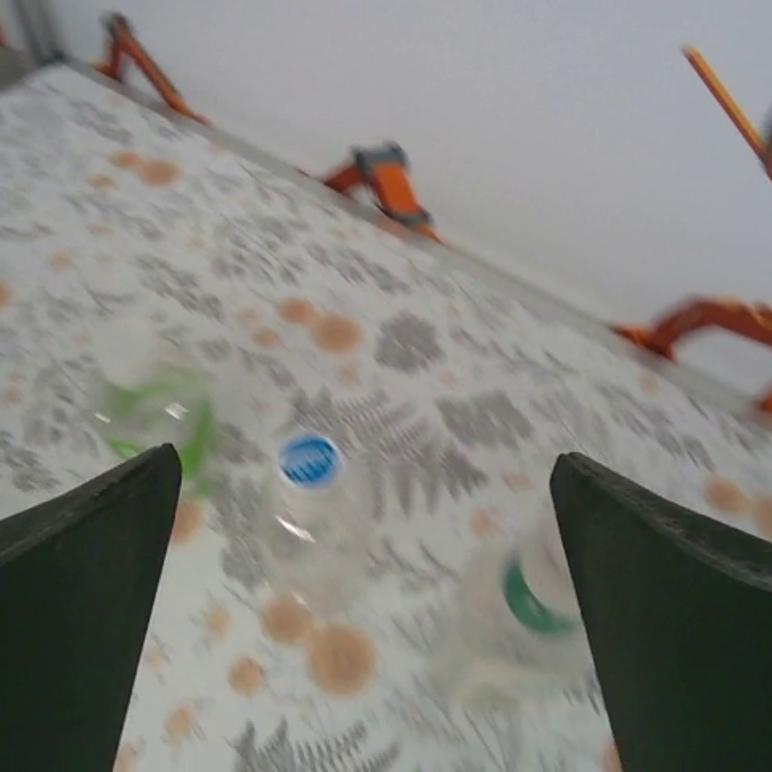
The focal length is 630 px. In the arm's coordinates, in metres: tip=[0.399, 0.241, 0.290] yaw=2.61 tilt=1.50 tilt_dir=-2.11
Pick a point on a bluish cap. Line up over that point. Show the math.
Bluish cap: pixel (311, 460)
Where the gripper would land: (336, 693)
Error right in the image ≈ -0.017 m
Error up in the image ≈ 0.063 m
Image right, in the arm's axes = (cos(yaw), sin(yaw)) = (cos(2.61), sin(2.61)) = (-0.862, 0.507)
Image up, in the arm's axes = (-sin(yaw), cos(yaw)) = (-0.507, -0.862)
Move = error right × image right + error up × image up = -0.017 × (-0.862, 0.507) + 0.063 × (-0.507, -0.862) = (-0.017, -0.063) m
Goal = tip + move = (0.399, 0.241) + (-0.017, -0.063) = (0.382, 0.178) m
Distance to move = √((-0.017)² + (-0.063)²) = 0.065 m
Lined up to begin with (within 0.02 m)? 0.065 ≥ 0.02, so no
